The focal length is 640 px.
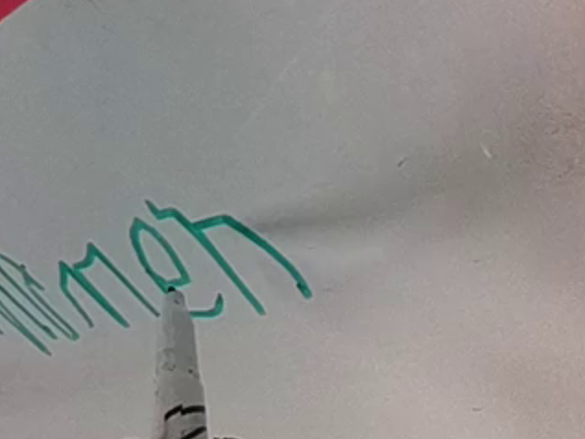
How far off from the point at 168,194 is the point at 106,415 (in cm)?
13.5

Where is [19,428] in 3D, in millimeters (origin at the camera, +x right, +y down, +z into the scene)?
(-130, 107, 282)

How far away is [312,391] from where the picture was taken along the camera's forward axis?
20.6 cm

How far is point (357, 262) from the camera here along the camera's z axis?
0.162 metres

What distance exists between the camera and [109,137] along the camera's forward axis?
0.148 meters

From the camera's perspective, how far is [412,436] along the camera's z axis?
0.216 m

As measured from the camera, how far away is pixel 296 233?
0.159 meters

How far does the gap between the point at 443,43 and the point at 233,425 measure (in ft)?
0.540

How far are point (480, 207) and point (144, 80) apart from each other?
0.082m

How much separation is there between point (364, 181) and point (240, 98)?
3.4 centimetres

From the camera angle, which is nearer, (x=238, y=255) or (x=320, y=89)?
(x=320, y=89)

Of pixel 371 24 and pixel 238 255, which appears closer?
pixel 371 24

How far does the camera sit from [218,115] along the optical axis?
0.456ft

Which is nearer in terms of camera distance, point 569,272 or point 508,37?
point 508,37

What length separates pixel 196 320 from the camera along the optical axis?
19.0 centimetres

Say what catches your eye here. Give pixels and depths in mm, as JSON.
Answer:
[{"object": "marker", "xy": [176, 384], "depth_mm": 113}]

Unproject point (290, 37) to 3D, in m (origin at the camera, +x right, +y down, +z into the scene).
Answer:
(0.000, -0.036, 0.123)

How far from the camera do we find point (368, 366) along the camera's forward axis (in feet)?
0.626
